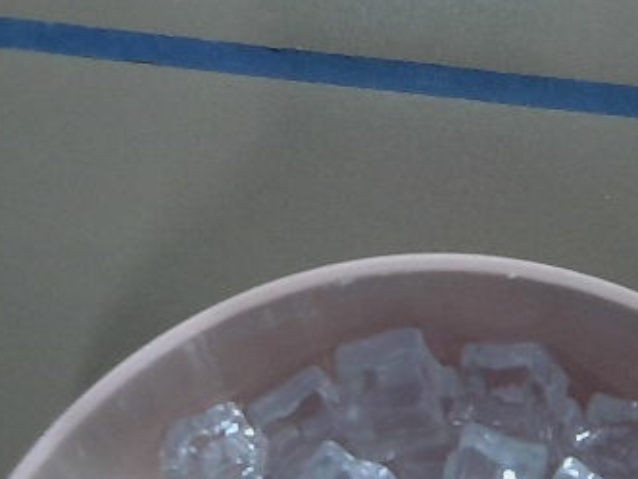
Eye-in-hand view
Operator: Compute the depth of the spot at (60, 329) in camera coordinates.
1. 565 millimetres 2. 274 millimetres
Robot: 2
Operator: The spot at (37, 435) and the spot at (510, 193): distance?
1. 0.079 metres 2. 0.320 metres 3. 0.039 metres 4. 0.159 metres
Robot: 4
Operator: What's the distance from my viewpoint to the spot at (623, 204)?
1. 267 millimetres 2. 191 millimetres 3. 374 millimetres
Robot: 1
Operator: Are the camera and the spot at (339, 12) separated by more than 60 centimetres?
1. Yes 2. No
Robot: 2
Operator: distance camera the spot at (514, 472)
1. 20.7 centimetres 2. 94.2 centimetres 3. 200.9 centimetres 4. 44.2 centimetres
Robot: 1
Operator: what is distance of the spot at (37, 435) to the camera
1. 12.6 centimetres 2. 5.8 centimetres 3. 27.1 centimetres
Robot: 3
